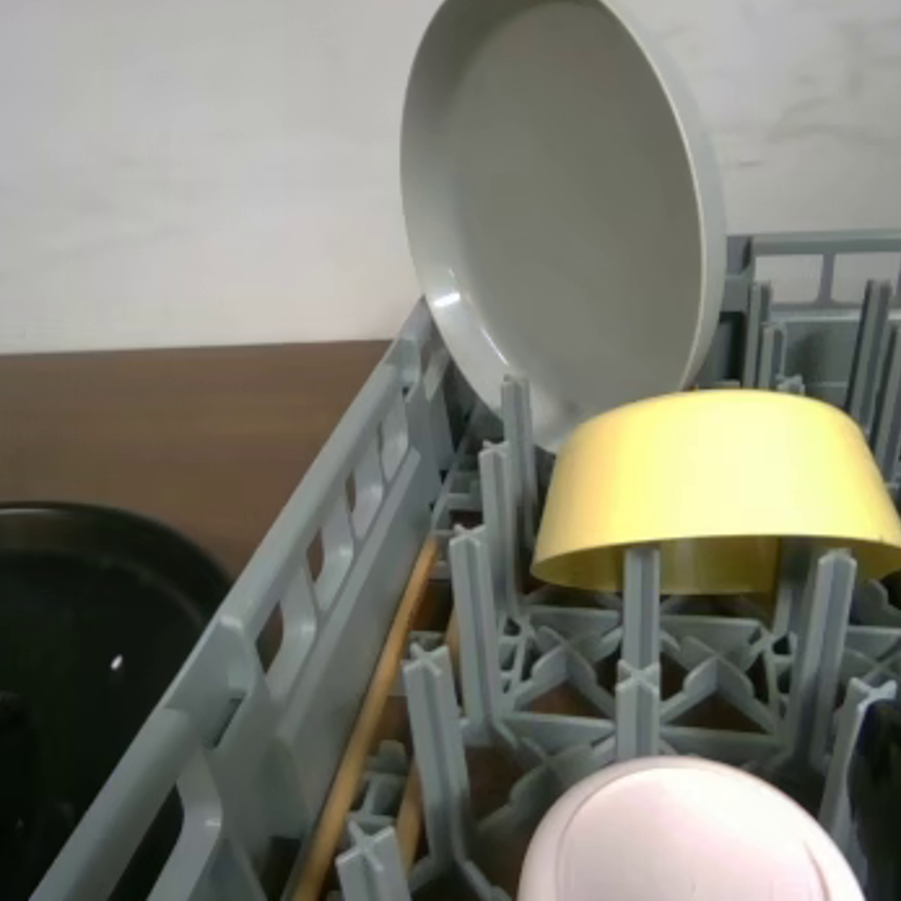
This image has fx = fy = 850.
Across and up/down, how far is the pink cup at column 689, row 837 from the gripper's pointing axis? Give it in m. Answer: right 0.043; down 0.053
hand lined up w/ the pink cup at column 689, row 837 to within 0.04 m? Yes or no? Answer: No.
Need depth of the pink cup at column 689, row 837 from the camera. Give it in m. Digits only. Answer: 0.145
